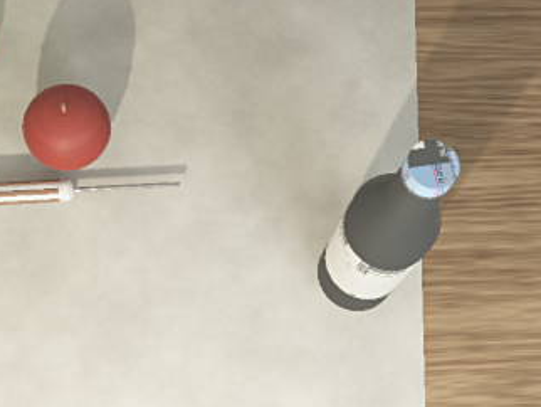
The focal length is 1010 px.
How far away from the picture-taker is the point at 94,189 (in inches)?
30.18

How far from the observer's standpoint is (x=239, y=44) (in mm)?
833

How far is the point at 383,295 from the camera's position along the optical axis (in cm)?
73.1

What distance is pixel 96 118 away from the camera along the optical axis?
0.740m

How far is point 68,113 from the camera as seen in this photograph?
730 millimetres

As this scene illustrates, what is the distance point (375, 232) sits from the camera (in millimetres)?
627

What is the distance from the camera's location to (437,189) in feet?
1.827
